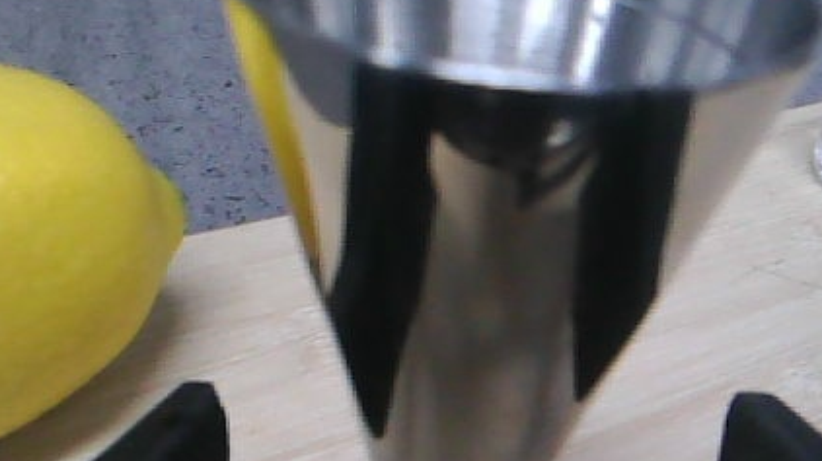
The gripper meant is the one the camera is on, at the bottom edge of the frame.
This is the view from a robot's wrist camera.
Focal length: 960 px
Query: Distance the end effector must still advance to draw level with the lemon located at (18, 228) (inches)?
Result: 1.6in from the fingertips.
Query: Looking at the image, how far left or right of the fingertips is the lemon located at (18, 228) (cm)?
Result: From here, 7.1cm left.
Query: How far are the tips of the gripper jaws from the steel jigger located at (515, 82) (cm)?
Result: roughly 7.3cm
